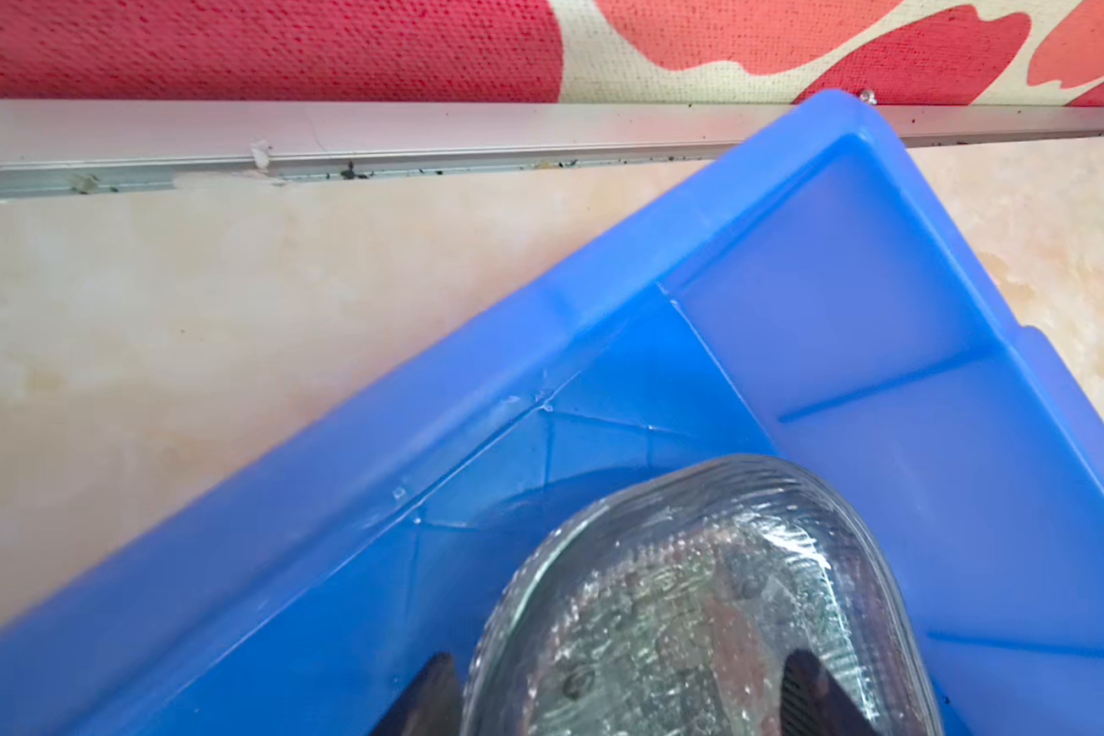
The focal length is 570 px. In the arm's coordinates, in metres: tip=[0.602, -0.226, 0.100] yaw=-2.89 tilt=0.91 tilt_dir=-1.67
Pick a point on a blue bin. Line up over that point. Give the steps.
Blue bin: at (785, 315)
Spot straight below the gripper: (503, 642)
Error right in the image ≈ 0.075 m
Error up in the image ≈ 0.090 m
Image right, in the arm's axes = (cos(yaw), sin(yaw)) = (cos(-2.89), sin(-2.89)) = (-0.969, -0.249)
Image up, in the arm's axes = (-sin(yaw), cos(yaw)) = (0.249, -0.969)
Move = error right * image right + error up * image up = 0.075 * (-0.969, -0.249) + 0.090 * (0.249, -0.969) = (-0.050, -0.106) m
Target = tip + move = (0.602, -0.226) + (-0.050, -0.106) = (0.552, -0.332) m
Distance to move = sqrt((-0.050)^2 + (-0.106)^2) = 0.117 m
Lined up already (within 0.02 m)? 0.117 >= 0.02, so no
